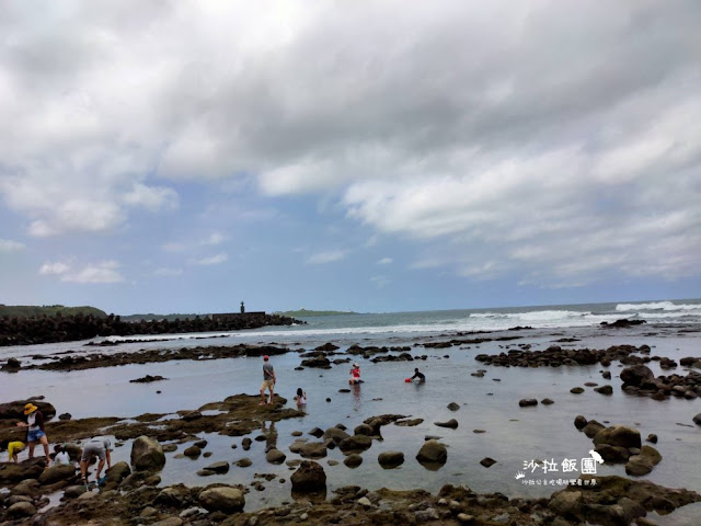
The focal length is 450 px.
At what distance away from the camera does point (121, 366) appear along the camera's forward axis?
39031mm

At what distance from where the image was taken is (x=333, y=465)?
1072 cm

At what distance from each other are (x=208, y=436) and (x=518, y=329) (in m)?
55.9

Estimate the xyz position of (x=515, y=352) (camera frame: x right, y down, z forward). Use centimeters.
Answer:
(1217, 659, 3309)

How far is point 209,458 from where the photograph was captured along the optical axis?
11797 mm

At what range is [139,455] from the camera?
444 inches

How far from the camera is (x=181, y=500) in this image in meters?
8.81

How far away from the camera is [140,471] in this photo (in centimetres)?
1085

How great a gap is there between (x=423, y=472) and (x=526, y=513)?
9.10 ft

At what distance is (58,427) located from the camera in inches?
638

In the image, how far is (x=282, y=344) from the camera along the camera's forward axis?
178 ft

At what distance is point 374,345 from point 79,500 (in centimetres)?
3939

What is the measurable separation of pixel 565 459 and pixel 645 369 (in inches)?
462

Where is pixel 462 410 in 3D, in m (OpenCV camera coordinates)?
(3.95, 5.18, 15.77)

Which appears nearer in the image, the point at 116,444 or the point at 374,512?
the point at 374,512

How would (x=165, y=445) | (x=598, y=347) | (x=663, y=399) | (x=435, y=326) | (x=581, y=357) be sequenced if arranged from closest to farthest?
1. (x=165, y=445)
2. (x=663, y=399)
3. (x=581, y=357)
4. (x=598, y=347)
5. (x=435, y=326)

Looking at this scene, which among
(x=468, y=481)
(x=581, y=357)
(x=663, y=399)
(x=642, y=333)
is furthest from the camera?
(x=642, y=333)

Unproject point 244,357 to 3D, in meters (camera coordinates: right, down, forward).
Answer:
(-9.95, 8.92, 42.19)

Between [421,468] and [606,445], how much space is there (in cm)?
428

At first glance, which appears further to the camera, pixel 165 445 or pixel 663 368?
pixel 663 368

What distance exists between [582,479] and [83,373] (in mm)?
36844

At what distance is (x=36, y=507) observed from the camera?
8977 millimetres

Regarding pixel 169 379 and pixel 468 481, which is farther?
pixel 169 379
